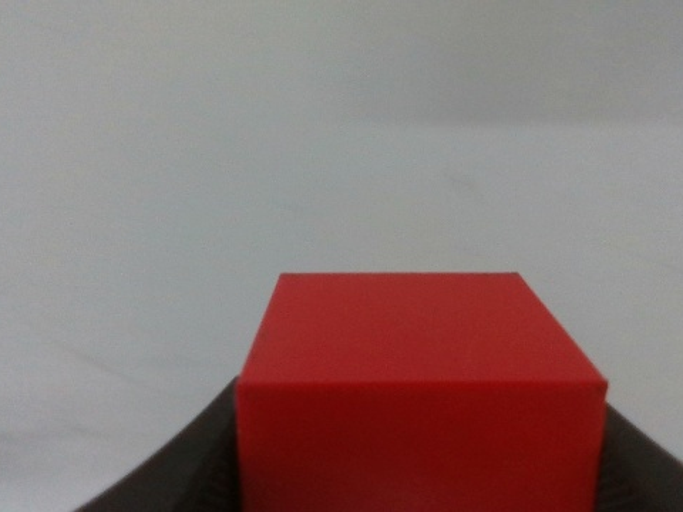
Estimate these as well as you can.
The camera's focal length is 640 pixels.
Q: Need depth of the red cube near column 417, row 384 from the camera. I need it in cm.
A: 9.7 cm
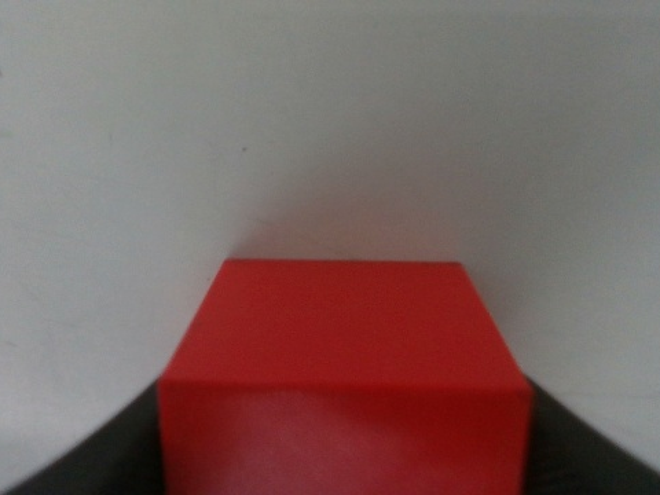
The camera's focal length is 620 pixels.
Q: Need depth of the red cube near column 341, row 363 from the camera. I need it in cm.
A: 9.2 cm
